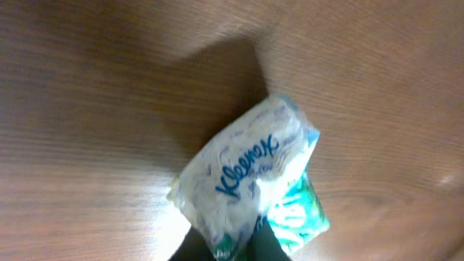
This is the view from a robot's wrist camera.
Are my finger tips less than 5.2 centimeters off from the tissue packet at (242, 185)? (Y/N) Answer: Y
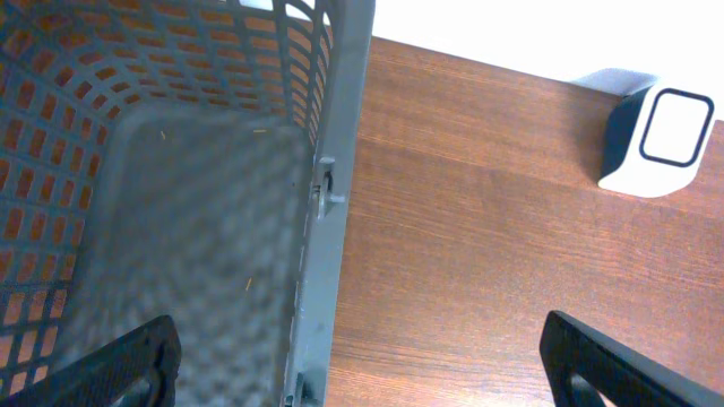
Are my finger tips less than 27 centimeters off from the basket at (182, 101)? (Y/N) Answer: N
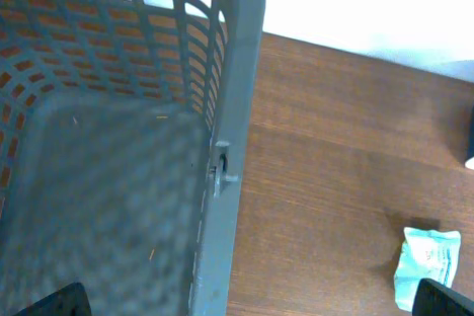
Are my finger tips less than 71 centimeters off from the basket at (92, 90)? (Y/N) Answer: Y
